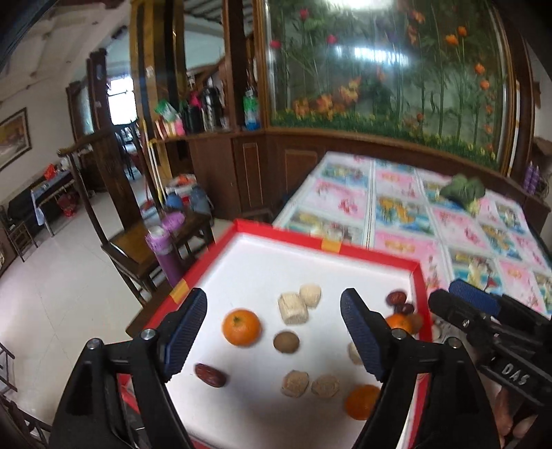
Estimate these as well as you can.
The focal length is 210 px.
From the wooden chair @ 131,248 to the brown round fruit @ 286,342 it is 832 mm.
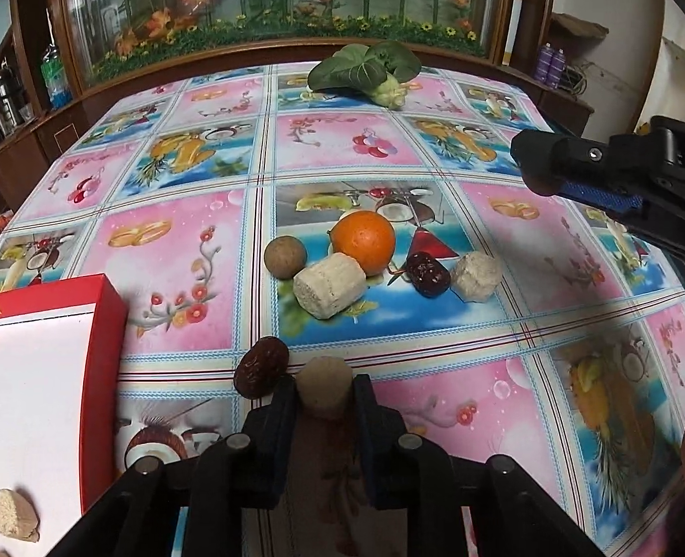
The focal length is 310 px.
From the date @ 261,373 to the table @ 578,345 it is 182 mm.
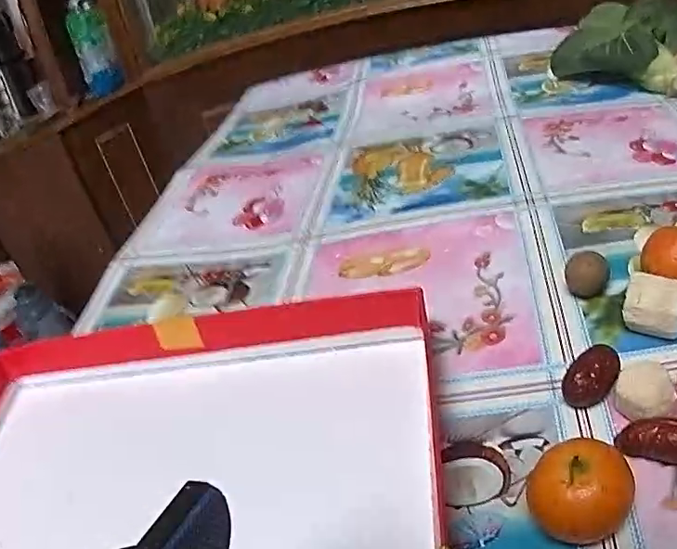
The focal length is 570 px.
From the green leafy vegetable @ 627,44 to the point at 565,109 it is 86 mm.
